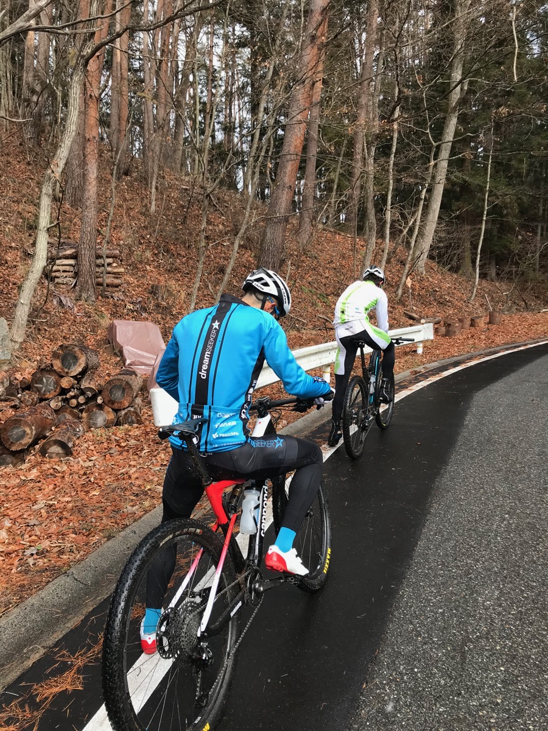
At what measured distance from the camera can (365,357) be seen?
21.5ft

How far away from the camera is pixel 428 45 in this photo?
15.0m

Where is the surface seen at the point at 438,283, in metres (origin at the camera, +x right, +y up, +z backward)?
(8.50, 4.22, -25.06)

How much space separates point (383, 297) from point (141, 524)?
12.9 ft

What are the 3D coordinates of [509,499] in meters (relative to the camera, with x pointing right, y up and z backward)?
(2.19, -1.24, -4.51)

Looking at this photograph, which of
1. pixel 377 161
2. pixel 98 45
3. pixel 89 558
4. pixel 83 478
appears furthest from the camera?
pixel 377 161

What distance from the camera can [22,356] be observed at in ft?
29.0

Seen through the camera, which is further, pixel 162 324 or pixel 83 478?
pixel 162 324

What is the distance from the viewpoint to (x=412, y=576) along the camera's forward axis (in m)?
3.39

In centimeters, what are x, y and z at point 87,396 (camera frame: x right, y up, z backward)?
(-269, -45, -703)

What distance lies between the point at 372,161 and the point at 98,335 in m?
10.9

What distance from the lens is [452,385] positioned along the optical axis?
922 centimetres

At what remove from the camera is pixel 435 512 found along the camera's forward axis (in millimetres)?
4297

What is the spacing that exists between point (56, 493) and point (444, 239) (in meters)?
29.7

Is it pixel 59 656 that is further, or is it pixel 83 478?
pixel 83 478

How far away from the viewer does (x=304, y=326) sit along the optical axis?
15266 mm

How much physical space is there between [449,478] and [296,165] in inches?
460

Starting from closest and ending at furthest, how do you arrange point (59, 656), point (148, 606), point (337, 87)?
point (148, 606)
point (59, 656)
point (337, 87)

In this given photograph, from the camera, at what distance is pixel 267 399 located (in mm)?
3029

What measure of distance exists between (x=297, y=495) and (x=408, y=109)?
26.7 meters

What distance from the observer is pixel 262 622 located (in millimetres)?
3020

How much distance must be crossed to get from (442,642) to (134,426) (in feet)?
17.3

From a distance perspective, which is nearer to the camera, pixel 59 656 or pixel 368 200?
pixel 59 656
